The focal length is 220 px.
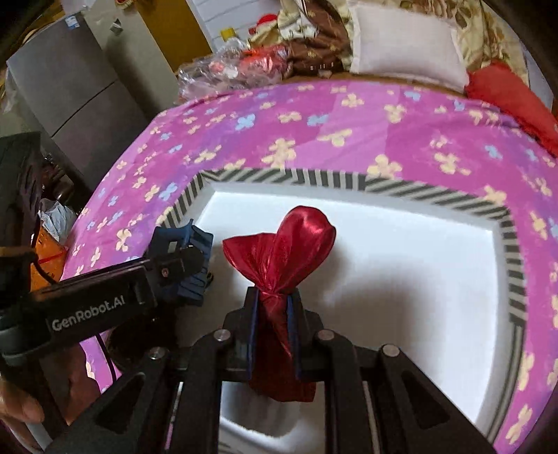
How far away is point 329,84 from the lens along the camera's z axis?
38.0cm

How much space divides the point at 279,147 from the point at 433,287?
25.2cm

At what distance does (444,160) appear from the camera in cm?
18.1

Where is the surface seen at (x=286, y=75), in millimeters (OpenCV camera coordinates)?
(59, -542, 556)

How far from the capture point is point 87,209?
45.8cm

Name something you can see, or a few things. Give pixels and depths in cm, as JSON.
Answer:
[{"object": "red satin bow", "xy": [279, 251], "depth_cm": 11.8}]

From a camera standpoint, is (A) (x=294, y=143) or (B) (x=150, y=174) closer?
(A) (x=294, y=143)

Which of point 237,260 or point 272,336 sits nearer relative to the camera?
point 272,336

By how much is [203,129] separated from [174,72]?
1.010 meters

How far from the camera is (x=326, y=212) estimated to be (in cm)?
19.1

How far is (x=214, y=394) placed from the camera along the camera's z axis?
50mm

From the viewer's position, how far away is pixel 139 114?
0.981 meters

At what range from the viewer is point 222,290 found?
182 mm

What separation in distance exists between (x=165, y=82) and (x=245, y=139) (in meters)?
1.316

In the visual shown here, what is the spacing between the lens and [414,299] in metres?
0.126

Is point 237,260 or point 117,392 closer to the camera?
point 117,392

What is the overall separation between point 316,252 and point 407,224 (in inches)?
4.24

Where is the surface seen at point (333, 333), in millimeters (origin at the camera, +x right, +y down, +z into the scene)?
(26, 38, 78)
